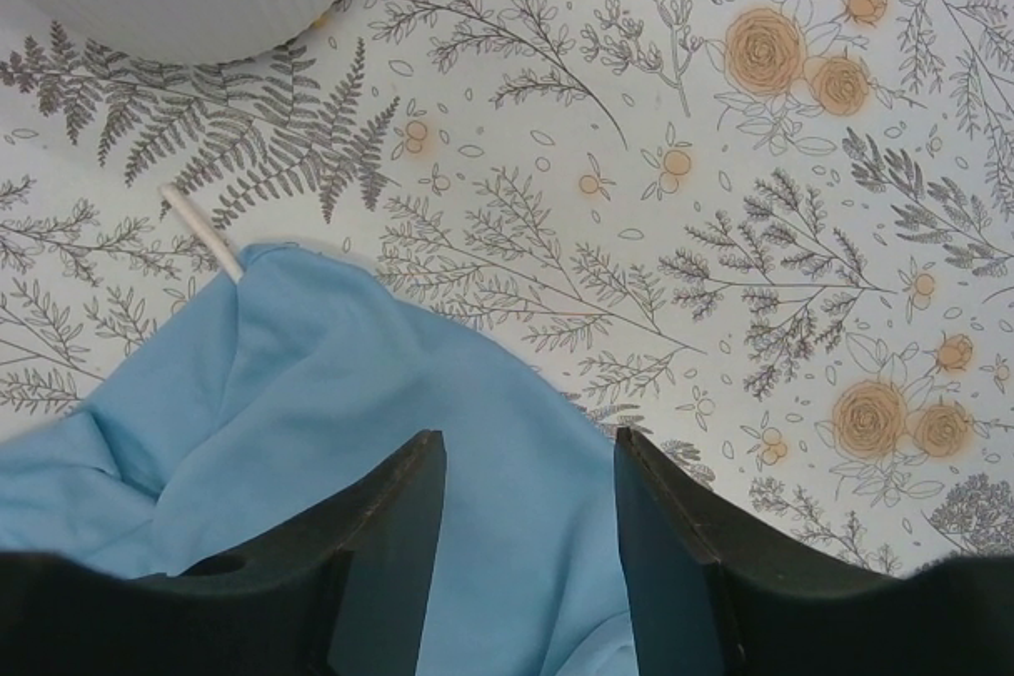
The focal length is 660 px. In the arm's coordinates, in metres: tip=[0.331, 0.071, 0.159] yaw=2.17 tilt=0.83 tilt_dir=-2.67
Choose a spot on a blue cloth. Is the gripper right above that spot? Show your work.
Blue cloth: pixel (227, 426)
Spot straight below the gripper: (490, 389)
Offset right in the picture ~ -0.106 m
Offset up in the picture ~ -0.013 m
Picture right, in the arm's axes = (cos(yaw), sin(yaw)) = (cos(2.17), sin(2.17)) = (-0.564, 0.826)
Picture up, in the arm's axes = (-sin(yaw), cos(yaw)) = (-0.826, -0.564)
Move = offset right * picture right + offset up * picture up = -0.106 * (-0.564, 0.826) + (-0.013) * (-0.826, -0.564) = (0.071, -0.080) m
Target = tip + move = (0.331, 0.071) + (0.071, -0.080) = (0.402, -0.009) m
Length of the move = sqrt(0.071**2 + (-0.080)**2) = 0.107 m
Lined up (within 0.02 m)? 0.107 >= 0.02, so no
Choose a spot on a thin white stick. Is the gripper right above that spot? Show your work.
Thin white stick: pixel (190, 214)
Spot straight below the gripper: (490, 389)
Offset right in the picture ~ -0.122 m
Offset up in the picture ~ 0.072 m
Picture right, in the arm's axes = (cos(yaw), sin(yaw)) = (cos(2.17), sin(2.17)) = (-0.564, 0.826)
Picture up, in the arm's axes = (-sin(yaw), cos(yaw)) = (-0.826, -0.564)
Move = offset right * picture right + offset up * picture up = -0.122 * (-0.564, 0.826) + 0.072 * (-0.826, -0.564) = (0.009, -0.141) m
Target = tip + move = (0.331, 0.071) + (0.009, -0.141) = (0.340, -0.070) m
Length of the move = sqrt(0.009**2 + (-0.141)**2) = 0.141 m
Lined up (within 0.02 m)? 0.141 >= 0.02, so no
